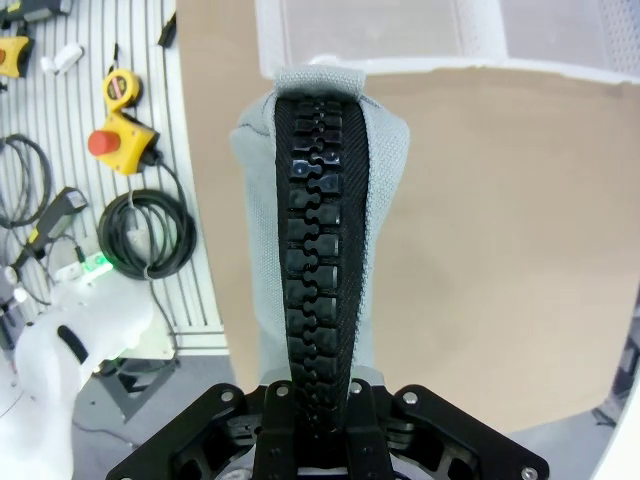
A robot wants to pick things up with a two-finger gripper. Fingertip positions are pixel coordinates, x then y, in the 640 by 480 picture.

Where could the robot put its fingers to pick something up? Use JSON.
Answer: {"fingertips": [[100, 120], [103, 171]]}

